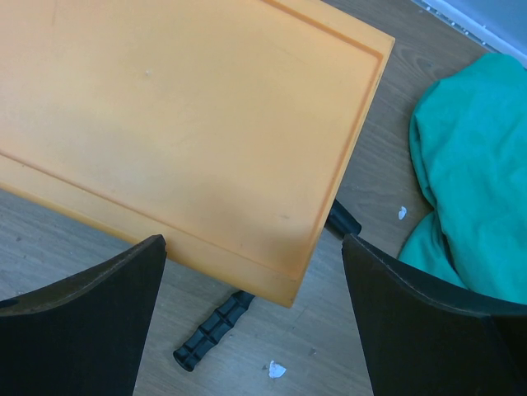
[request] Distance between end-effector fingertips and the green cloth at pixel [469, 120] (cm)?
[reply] My estimate: 26.2 centimeters.
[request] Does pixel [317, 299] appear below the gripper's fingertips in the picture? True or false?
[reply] True.
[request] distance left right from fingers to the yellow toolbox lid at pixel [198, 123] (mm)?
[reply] For the yellow toolbox lid at pixel [198, 123]: 28 millimeters to the left.
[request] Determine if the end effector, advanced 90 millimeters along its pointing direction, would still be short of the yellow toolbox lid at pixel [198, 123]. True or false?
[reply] False
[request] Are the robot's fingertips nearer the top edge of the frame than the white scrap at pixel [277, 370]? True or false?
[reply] True.
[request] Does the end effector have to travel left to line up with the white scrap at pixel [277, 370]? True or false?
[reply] False
